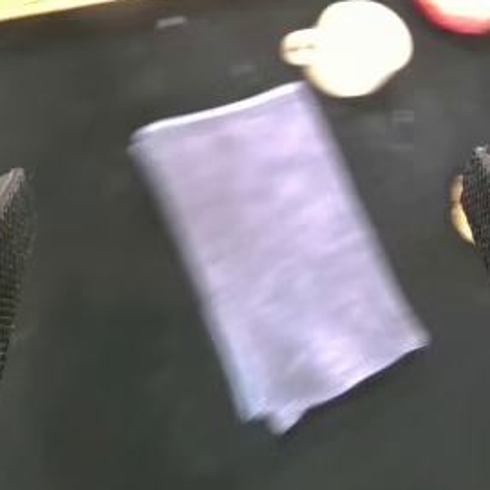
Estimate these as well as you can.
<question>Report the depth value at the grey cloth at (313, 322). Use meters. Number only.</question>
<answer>0.325</answer>
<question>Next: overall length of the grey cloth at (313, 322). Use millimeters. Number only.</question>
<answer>177</answer>
